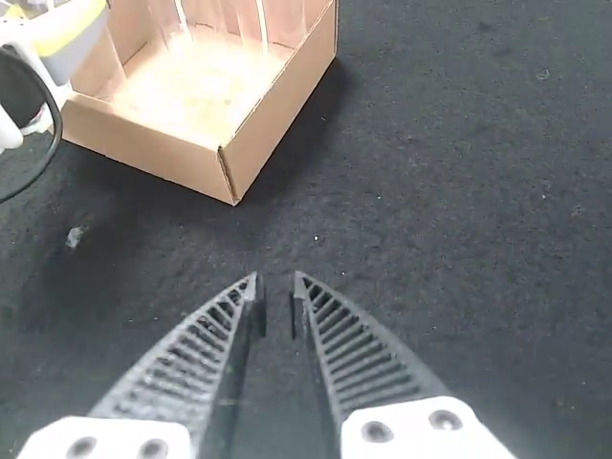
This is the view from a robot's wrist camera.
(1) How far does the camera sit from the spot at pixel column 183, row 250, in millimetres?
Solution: 267 millimetres
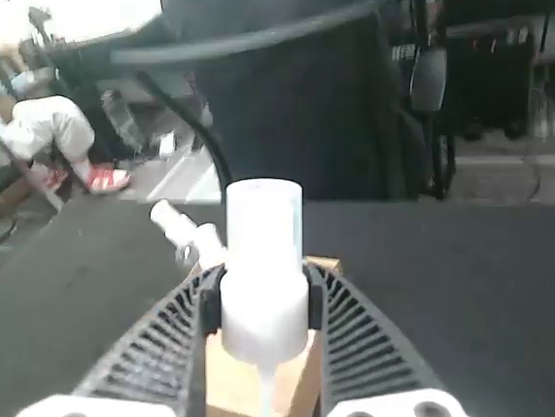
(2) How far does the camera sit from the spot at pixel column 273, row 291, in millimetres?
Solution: 117 millimetres
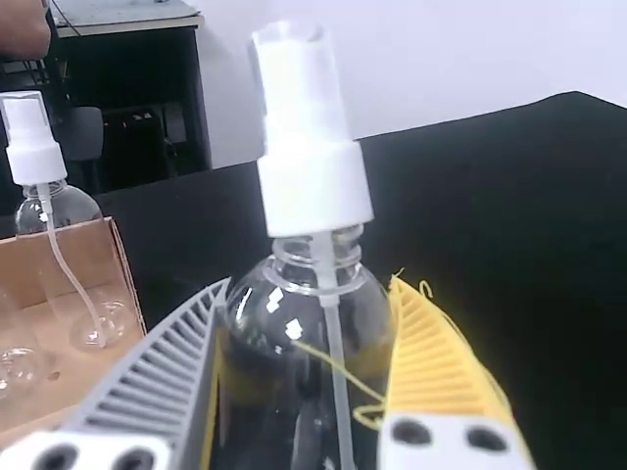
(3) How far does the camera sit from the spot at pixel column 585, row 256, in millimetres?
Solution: 383 millimetres
